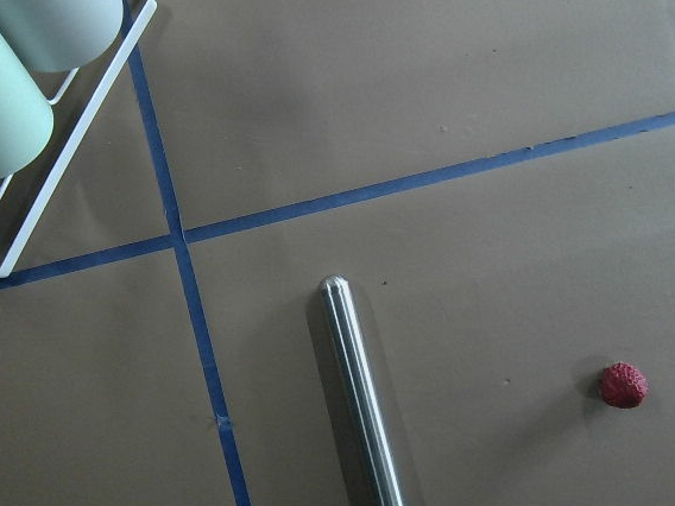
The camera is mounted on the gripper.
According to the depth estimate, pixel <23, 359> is 0.384 metres from the camera.
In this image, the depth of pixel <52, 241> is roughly 0.388 metres.
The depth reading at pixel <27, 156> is 0.304 metres.
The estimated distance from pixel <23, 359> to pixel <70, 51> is 0.214 metres.
